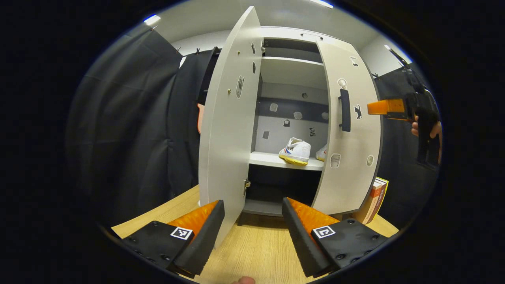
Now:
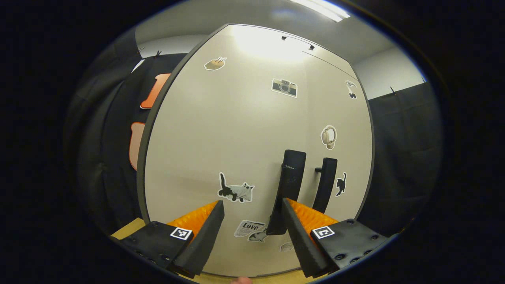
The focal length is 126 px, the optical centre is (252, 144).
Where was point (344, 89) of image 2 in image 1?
[351, 61]
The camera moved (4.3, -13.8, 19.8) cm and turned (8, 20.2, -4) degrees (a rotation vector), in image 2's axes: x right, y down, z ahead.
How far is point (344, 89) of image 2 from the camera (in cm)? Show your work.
Same point in image 1: (351, 61)
Lens distortion: too large to triangulate
Estimated depth ≈ 24.5 cm
